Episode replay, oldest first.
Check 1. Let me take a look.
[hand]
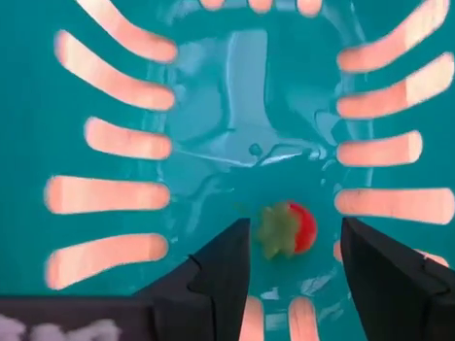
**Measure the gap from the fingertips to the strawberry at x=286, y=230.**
The distance separating the strawberry at x=286, y=230 from the fingertips is 2.2 inches.

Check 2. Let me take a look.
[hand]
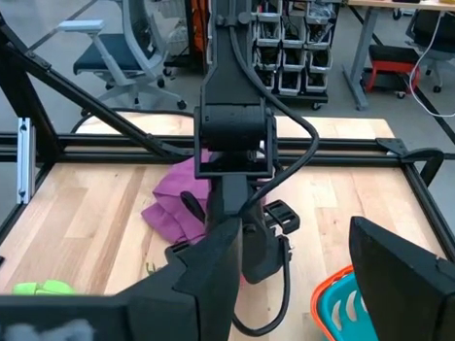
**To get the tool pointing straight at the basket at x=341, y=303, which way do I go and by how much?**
To line the gripper up with the basket at x=341, y=303, it should move 3.6 inches to the right and 9.9 inches down.

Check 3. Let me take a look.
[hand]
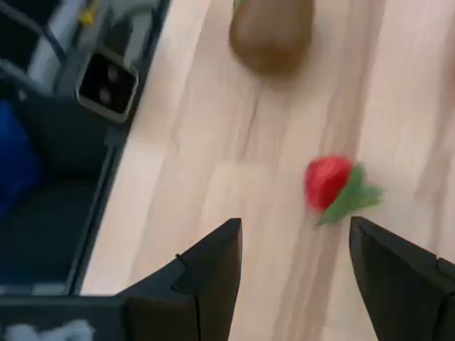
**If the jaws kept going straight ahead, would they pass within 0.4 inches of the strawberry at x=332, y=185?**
no

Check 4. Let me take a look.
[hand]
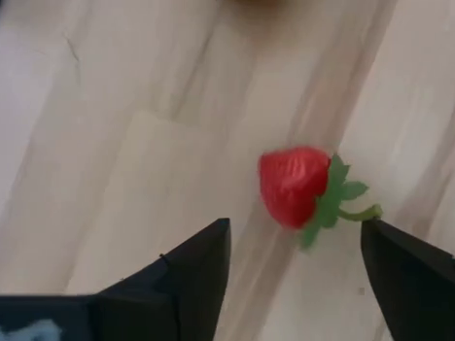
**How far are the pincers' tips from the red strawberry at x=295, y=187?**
The gap between the jaw tips and the red strawberry at x=295, y=187 is about 0.6 inches.

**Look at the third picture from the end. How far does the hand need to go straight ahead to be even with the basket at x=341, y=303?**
Along where the gripper points, the separation between its tips and the basket at x=341, y=303 is 9.4 inches.

